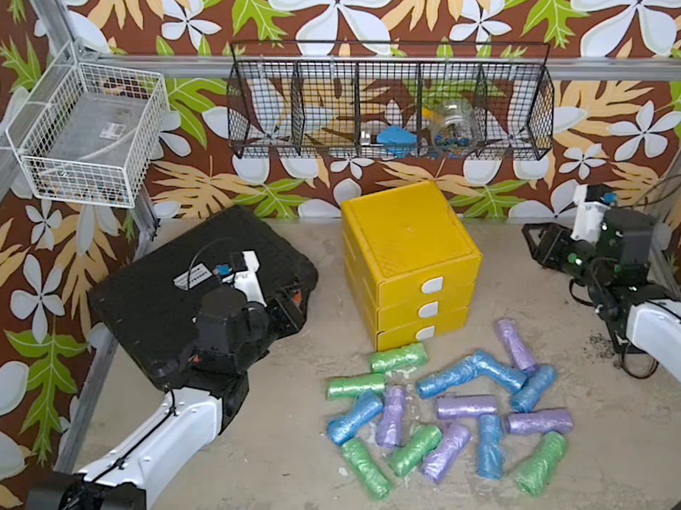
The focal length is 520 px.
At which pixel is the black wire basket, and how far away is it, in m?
(327, 101), 0.994 m
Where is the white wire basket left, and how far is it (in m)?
(90, 132), 0.874 m
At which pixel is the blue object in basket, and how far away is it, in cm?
(397, 140), 96.2 cm
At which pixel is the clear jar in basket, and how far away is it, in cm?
(454, 128), 99.6 cm
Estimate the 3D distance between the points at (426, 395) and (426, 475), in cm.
14.2
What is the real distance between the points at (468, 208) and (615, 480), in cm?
65.4
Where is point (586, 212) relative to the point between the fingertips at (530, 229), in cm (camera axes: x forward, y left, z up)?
-9.1, -5.8, 1.9
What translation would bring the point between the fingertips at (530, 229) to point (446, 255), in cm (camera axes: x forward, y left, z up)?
-2.5, 14.9, -4.5
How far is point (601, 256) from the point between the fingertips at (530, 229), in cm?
18.8
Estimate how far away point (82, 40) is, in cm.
92.7
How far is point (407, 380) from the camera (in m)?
0.975
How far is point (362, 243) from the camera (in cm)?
89.2
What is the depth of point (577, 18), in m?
0.897
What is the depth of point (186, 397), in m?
0.604
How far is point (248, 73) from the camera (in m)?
0.941
